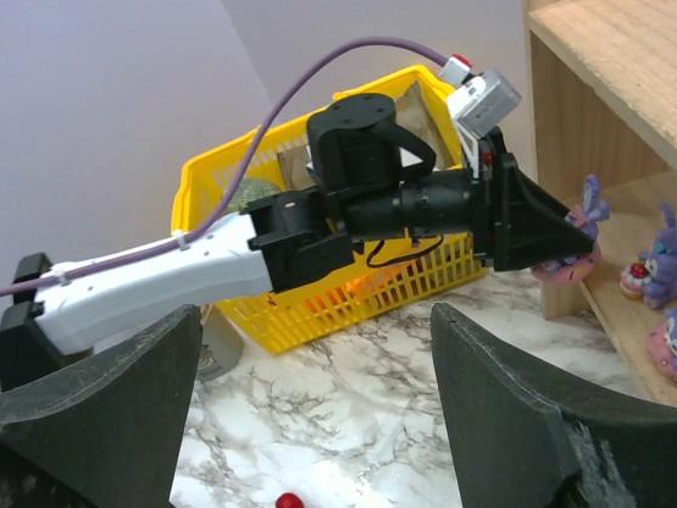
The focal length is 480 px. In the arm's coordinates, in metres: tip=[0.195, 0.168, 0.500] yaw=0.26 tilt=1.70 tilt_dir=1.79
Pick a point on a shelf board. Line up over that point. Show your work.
Shelf board: at (638, 36)
Where the gripper would land: below the picture
Gap right in the picture ≈ 0.203 m
Gap up in the picture ≈ 0.231 m
Picture right, in the arm's axes = (cos(yaw), sin(yaw)) = (cos(0.26), sin(0.26)) = (0.966, 0.257)
Picture up, in the arm's axes = (-sin(yaw), cos(yaw)) = (-0.257, 0.966)
Move = gap right × picture right + gap up × picture up = 0.203 × (0.966, 0.257) + 0.231 × (-0.257, 0.966) = (0.137, 0.275) m
Target = tip + move = (0.195, 0.168) + (0.137, 0.275) = (0.332, 0.443) m
Distance to move = √(0.137² + 0.275²) = 0.307 m
Lined up to begin with (within 0.02 m)? 0.307 ≥ 0.02, so no
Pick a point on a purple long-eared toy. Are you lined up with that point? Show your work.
Purple long-eared toy: at (667, 260)
Where the gripper would land: below the picture
Gap right in the picture ≈ 0.213 m
Gap up in the picture ≈ 0.176 m
Picture right, in the arm's axes = (cos(yaw), sin(yaw)) = (cos(0.26), sin(0.26)) = (0.966, 0.257)
Picture up, in the arm's axes = (-sin(yaw), cos(yaw)) = (-0.257, 0.966)
Move = gap right × picture right + gap up × picture up = 0.213 × (0.966, 0.257) + 0.176 × (-0.257, 0.966) = (0.161, 0.225) m
Target = tip + move = (0.195, 0.168) + (0.161, 0.225) = (0.356, 0.393) m
Distance to move = √(0.161² + 0.225²) = 0.277 m
Lined up (within 0.02 m)? 0.277 ≥ 0.02, so no
